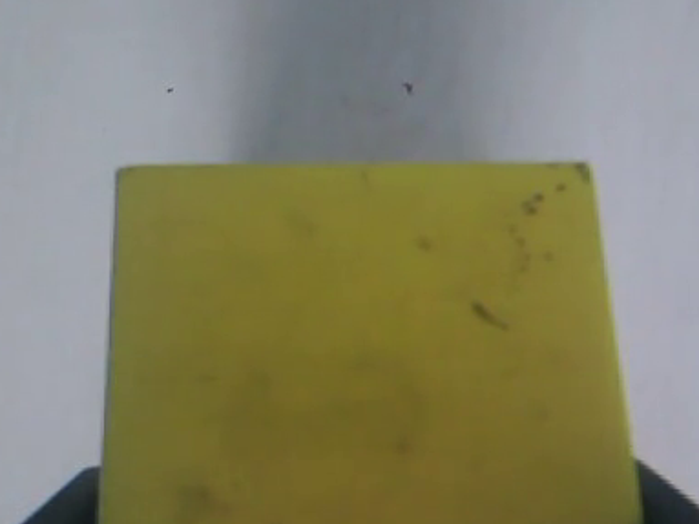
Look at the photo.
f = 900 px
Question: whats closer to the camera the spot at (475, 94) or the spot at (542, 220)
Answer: The spot at (542, 220)

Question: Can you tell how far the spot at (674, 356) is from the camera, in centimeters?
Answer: About 25.2cm

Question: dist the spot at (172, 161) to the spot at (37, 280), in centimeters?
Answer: About 5.1cm

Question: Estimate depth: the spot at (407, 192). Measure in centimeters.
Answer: About 10.7cm

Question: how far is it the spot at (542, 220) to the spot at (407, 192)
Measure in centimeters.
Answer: About 1.6cm

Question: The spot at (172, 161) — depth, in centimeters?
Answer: About 26.6cm

